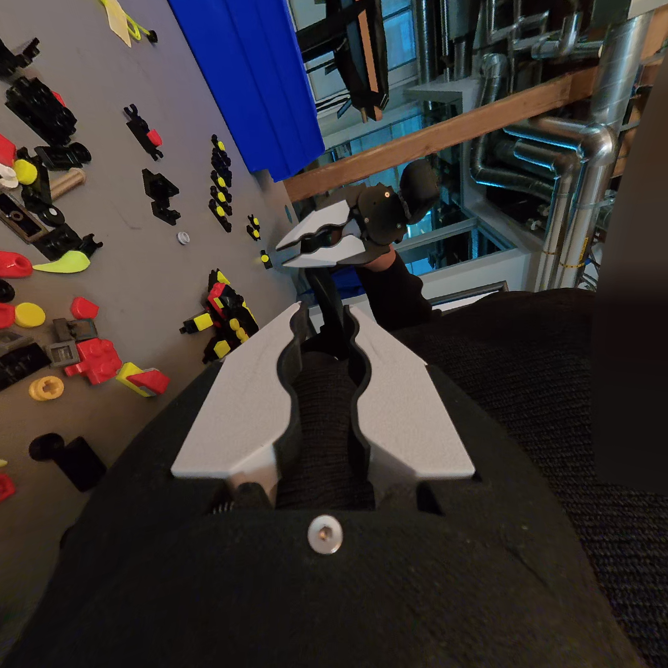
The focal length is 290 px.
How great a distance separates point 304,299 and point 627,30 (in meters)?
2.556

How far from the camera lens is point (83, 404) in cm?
10.5

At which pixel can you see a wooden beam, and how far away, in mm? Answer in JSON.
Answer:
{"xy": [453, 126], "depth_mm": 2459}

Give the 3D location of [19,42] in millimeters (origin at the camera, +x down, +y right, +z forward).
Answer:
(-118, -128, 118)

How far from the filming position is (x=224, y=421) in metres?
0.074

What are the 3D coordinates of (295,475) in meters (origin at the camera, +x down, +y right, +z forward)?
(0.099, -0.027, 0.201)

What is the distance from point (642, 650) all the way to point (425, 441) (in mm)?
171

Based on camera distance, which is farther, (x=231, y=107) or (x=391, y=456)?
(x=231, y=107)

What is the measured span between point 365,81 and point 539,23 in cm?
290.6

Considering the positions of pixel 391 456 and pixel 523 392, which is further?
pixel 523 392

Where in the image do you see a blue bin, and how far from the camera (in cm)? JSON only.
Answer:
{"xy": [253, 81], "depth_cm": 31.1}

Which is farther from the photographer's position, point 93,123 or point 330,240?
point 330,240

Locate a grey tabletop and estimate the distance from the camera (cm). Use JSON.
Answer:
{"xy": [139, 228], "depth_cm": 15.7}

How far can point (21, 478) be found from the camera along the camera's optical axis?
0.271ft

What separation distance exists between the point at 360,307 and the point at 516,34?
3233 millimetres

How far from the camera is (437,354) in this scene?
273mm

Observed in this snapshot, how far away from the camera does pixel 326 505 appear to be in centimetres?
19.0

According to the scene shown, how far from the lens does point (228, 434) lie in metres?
0.071

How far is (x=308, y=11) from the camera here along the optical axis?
4667mm

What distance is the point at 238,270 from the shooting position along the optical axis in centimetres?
26.5
